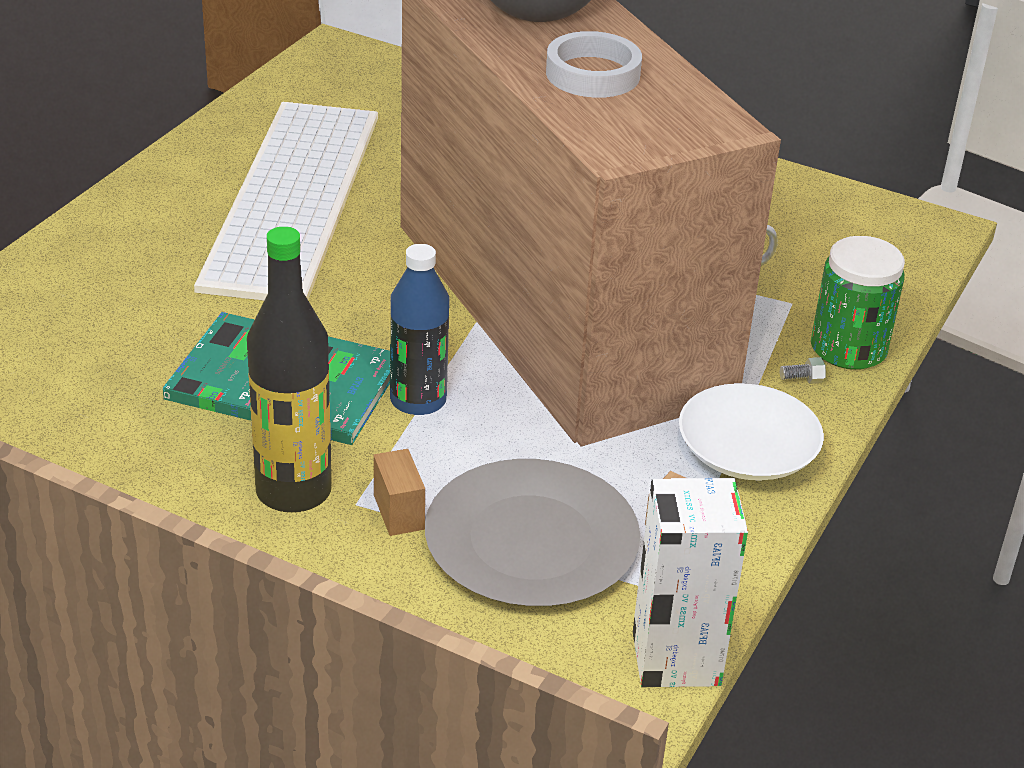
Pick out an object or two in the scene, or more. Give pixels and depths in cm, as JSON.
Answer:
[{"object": "box", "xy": [688, 581], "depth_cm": 150.4}]

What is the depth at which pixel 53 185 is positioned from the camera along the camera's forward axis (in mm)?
3923

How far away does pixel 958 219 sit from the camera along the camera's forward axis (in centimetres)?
222.8

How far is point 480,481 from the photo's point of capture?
5.825ft

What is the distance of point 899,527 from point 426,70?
1557 mm

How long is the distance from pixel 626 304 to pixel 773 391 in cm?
22.7

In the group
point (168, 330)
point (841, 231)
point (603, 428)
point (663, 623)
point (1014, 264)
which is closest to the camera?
point (663, 623)

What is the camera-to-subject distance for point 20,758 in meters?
1.87

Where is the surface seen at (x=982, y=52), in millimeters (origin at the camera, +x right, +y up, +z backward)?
(802, 565, -3015)

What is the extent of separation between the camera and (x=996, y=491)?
3.25 meters

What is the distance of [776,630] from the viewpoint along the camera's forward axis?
2944 millimetres

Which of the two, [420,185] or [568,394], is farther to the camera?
[420,185]

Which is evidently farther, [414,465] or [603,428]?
[603,428]

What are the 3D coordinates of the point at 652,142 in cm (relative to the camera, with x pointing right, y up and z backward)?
(13.5, 23.3, -170.4)

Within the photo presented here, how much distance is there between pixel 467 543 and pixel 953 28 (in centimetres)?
344.5

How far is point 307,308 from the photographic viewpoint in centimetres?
163.2

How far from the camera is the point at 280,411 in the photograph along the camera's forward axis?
1.67 metres

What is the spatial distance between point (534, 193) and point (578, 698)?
0.59 m
